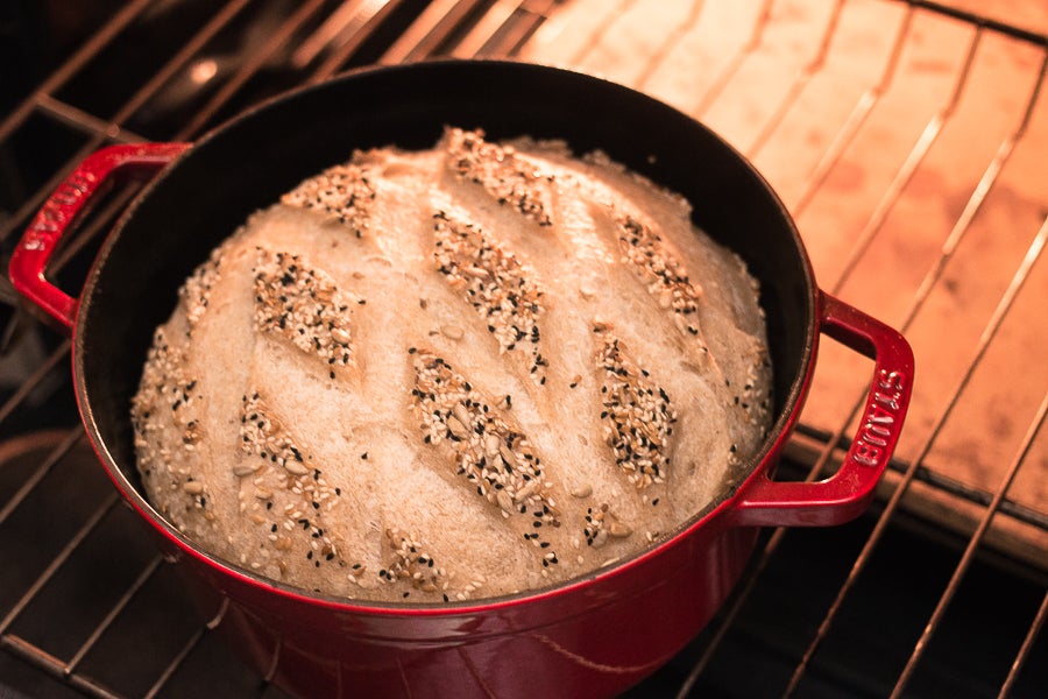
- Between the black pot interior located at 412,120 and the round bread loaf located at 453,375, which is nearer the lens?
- The round bread loaf.
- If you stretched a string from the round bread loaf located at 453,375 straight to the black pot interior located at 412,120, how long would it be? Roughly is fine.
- 15 cm.
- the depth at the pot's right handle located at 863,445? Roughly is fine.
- 49 cm.
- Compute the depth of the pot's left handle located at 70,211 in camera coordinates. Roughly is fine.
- 55 cm.
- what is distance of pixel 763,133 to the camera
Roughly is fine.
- 74 cm.
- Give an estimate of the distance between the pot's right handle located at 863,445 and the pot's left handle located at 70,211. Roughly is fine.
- 28 cm.
